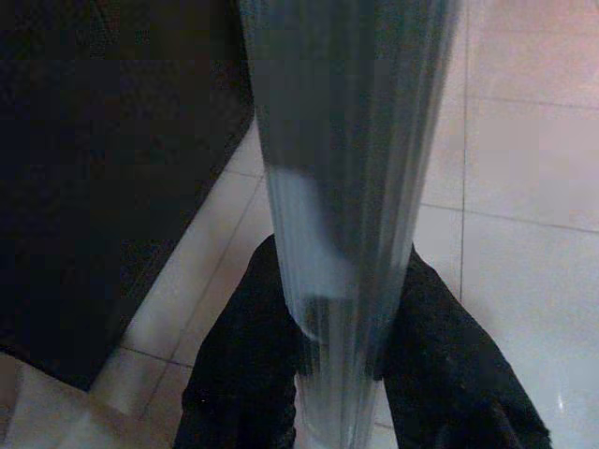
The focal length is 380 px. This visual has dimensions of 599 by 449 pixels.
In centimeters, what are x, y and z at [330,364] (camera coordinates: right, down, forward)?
(0.6, 2.7, 7.1)

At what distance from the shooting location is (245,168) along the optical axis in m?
1.015

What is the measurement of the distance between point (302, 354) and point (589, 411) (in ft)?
2.514

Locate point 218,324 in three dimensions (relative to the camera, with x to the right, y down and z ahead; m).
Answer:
(-0.015, 0.018, 0.068)

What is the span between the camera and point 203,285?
80.9 centimetres

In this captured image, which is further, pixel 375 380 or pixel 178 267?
pixel 178 267

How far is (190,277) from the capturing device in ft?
2.703

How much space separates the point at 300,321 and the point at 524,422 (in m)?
0.037

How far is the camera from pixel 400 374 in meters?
0.067

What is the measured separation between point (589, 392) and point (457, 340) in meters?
0.774

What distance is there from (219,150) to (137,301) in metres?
0.401

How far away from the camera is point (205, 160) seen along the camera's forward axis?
874 millimetres

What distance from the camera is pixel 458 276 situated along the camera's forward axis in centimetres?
77.6

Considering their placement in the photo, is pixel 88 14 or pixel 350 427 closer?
pixel 350 427

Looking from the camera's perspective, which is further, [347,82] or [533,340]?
[533,340]

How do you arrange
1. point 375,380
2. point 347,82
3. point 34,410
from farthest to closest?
point 34,410 > point 375,380 > point 347,82

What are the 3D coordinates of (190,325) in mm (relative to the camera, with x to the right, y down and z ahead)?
(-223, 207, 759)

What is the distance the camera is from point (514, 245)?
2.659 feet

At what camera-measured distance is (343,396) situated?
0.079 meters

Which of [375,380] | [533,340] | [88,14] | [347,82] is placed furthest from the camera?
[533,340]

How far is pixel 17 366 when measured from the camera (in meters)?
0.358

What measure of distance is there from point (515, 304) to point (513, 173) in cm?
36.3

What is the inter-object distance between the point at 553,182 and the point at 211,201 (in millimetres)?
838
